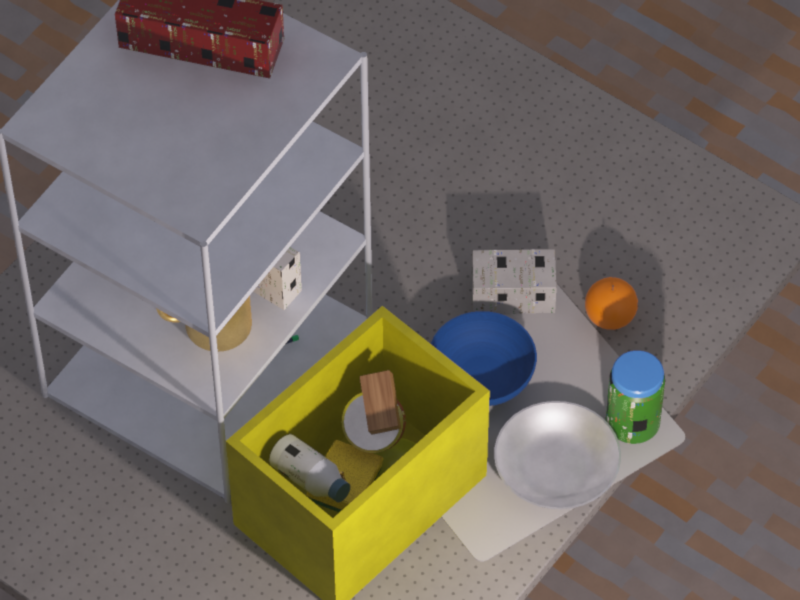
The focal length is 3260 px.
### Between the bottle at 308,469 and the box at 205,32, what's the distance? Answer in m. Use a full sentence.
Going straight from the bottle at 308,469 to the box at 205,32 covers 0.62 meters.

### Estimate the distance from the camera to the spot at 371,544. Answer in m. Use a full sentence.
The distance from the camera to the spot at 371,544 comes out to 4.39 meters.

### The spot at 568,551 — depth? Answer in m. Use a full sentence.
In this image, the depth of the spot at 568,551 is roughly 5.44 meters.

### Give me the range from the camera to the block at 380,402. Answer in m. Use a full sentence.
Along the camera's viewing axis, the block at 380,402 is 4.41 meters out.

